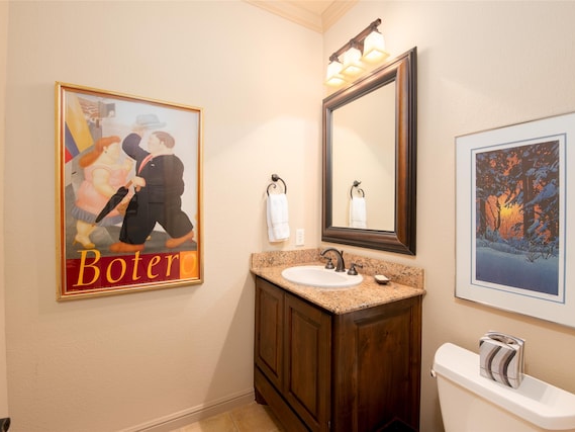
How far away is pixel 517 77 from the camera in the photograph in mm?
1040

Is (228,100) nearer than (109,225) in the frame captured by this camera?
No

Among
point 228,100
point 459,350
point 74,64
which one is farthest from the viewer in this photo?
point 228,100

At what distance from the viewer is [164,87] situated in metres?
1.60

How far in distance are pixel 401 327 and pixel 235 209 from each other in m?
1.19

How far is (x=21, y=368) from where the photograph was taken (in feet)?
4.43

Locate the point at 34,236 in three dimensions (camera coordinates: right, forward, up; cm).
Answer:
(-121, 135, -10)

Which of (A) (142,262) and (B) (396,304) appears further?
(A) (142,262)

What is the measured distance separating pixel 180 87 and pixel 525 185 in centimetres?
181

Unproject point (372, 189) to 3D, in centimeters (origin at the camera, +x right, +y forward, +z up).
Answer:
(54, 169, 17)

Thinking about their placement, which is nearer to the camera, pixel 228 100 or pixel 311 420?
pixel 311 420

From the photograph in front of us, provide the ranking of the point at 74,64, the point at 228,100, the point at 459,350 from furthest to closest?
the point at 228,100
the point at 74,64
the point at 459,350

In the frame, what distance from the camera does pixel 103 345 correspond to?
4.90ft

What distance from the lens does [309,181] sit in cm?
209

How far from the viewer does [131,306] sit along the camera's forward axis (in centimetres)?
155

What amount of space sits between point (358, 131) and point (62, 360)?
2106mm

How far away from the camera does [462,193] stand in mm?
1218

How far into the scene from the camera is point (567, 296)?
2.96ft

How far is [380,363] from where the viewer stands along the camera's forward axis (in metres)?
1.25

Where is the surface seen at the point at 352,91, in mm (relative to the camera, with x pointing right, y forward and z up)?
(434, 1777, 825)

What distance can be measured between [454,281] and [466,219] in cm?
30

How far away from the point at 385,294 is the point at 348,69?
1.40 meters

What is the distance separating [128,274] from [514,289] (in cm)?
184
